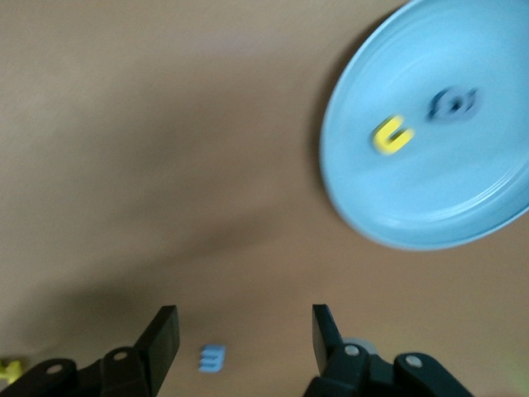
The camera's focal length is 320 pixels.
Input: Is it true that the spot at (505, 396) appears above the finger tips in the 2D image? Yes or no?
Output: No.
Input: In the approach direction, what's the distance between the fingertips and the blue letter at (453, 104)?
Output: 88 mm ahead.
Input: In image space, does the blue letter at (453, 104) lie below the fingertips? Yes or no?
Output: No.
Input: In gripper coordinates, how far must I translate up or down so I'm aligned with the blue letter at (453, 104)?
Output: Move 122 mm up.
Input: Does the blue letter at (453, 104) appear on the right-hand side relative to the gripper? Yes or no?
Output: yes
